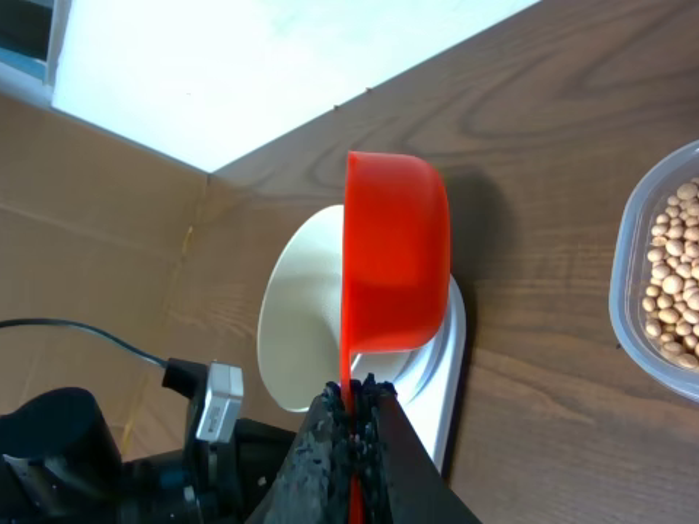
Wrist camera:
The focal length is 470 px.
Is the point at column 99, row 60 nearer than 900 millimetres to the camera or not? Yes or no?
yes
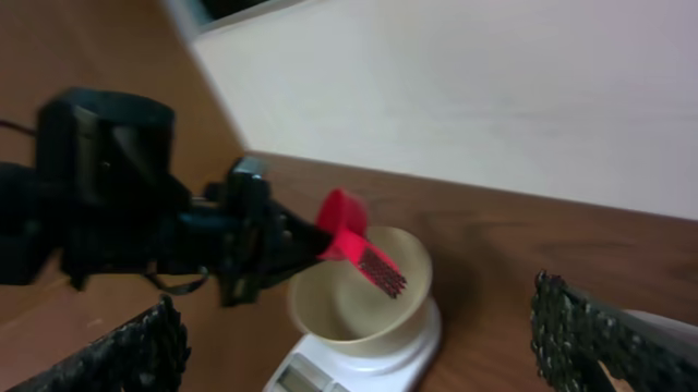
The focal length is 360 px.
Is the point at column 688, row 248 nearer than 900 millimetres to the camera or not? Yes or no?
yes
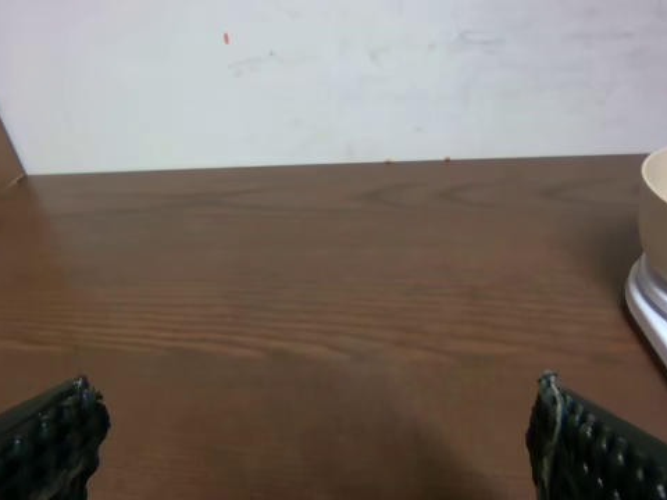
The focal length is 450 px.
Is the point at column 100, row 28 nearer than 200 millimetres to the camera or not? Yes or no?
no
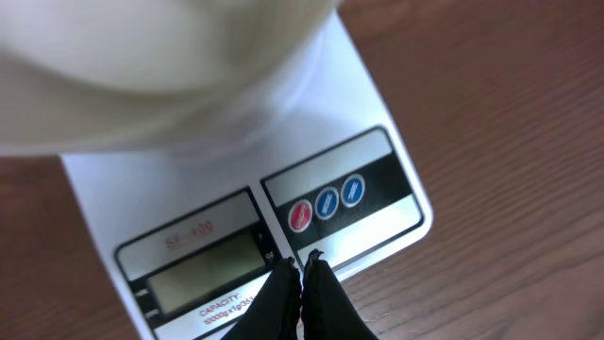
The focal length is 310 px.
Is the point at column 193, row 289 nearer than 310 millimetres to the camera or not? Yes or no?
yes
